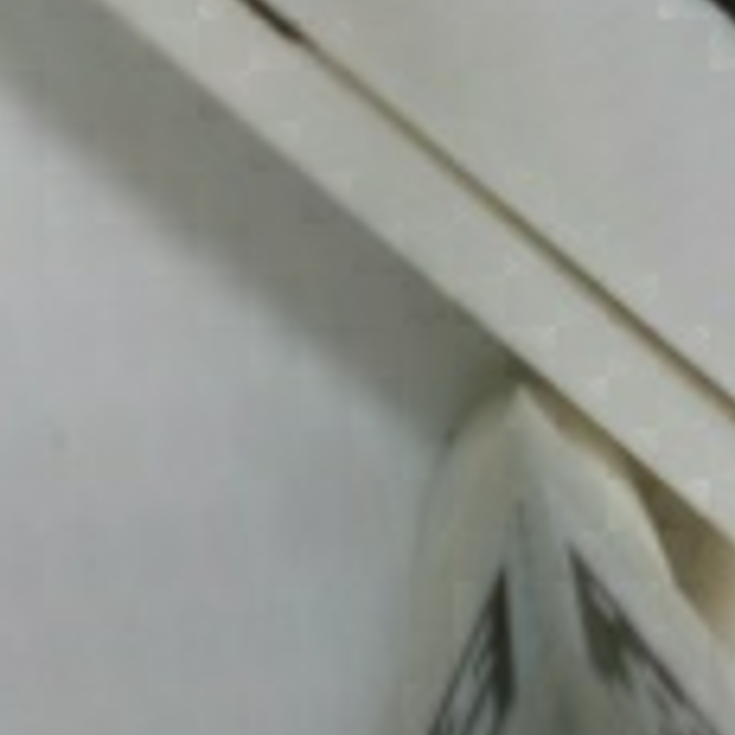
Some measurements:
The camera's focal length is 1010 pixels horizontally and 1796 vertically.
<question>Is point column 239, row 661 nearer to the point the photo was taken from than point column 252, row 28? Answer yes or no.</question>
<answer>no</answer>
<question>is point column 137, row 667 closer than 6 cm to the camera
Answer yes or no.</question>
<answer>no</answer>
<question>Please identify which of point column 341, row 642 and point column 501, row 271 is nearest the camera. Tell me briefly.</question>
<answer>Pretty sure it's point column 501, row 271.</answer>
